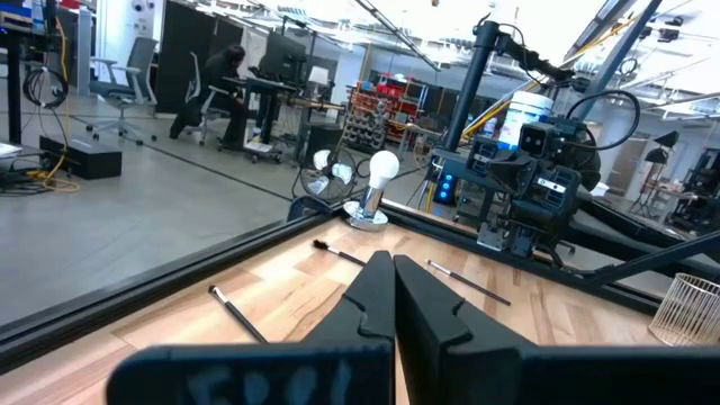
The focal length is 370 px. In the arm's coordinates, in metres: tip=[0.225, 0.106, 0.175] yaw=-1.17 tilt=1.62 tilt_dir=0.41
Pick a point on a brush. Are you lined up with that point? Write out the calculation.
Brush: at (318, 243)
Spot straight below the gripper: below the picture
Offset right in the picture: about -0.036 m
Offset up in the picture: about 0.322 m
Picture right, in the arm's axes = (cos(yaw), sin(yaw)) = (cos(-1.17), sin(-1.17)) = (0.390, -0.921)
Picture up, in the arm's axes = (-sin(yaw), cos(yaw)) = (0.921, 0.390)
Move = offset right * picture right + offset up * picture up = -0.036 * (0.390, -0.921) + 0.322 * (0.921, 0.390) = (0.283, 0.159) m
New position = tip + move = (0.225, 0.106) + (0.283, 0.159) = (0.508, 0.265) m
Length of the move = sqrt(0.283^2 + 0.159^2) = 0.325 m
Lined up (within 0.02 m)? 0.325 >= 0.02, so no
